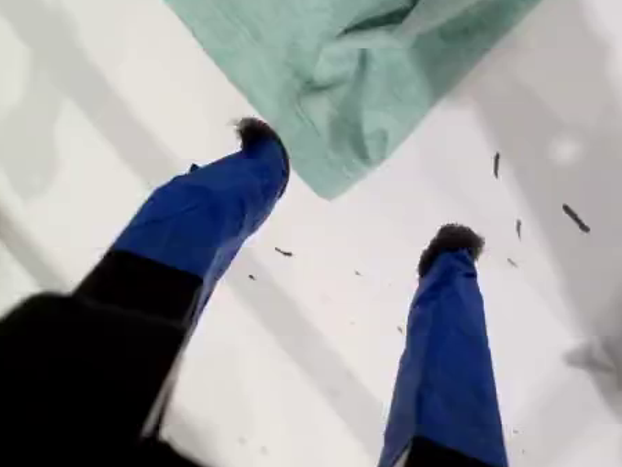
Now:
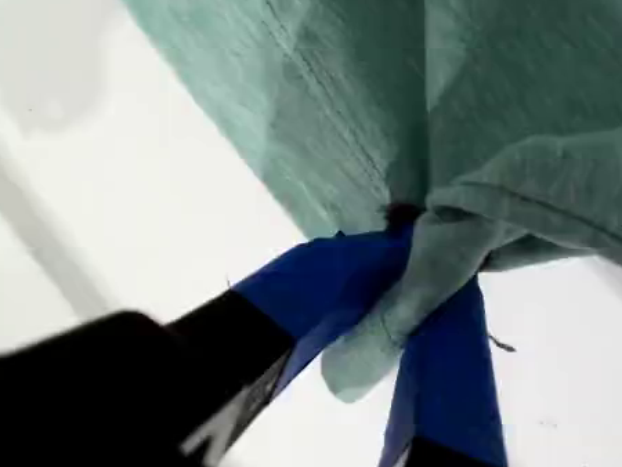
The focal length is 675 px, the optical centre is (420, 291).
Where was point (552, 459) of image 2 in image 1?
[336, 305]
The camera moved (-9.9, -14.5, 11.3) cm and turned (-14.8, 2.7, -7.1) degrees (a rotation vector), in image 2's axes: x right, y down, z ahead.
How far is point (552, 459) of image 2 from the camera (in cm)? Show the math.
Same point in image 1: (336, 305)
Lens distortion: small
Corrected for the turn = (336, 305) rotated by (14.8, -2.7, 7.1) degrees = (310, 114)
Shift in y = 114 - 459 = -345 px
Pixels from centre = 114 - 291 = -177 px
Depth = (focal length * move down - pixels from centre * move ahead) / shift = (675 * (-14.5) - (-177) * 11.3) / (-345) = (-9787.5 - (-2000.1)) / (-345) = -7787.4 / (-345) = 22.6 cm
